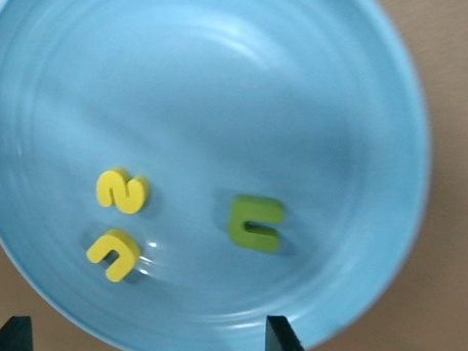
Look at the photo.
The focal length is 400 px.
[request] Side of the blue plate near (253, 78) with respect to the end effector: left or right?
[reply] To center on the blue plate near (253, 78), the arm must translate right.
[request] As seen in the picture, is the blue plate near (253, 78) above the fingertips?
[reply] Yes.
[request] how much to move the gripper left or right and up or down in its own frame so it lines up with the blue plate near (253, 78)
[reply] The in-plane displacement from the gripper axis to the blue plate near (253, 78) amounts to 1.7 inches right and 4.0 inches up.
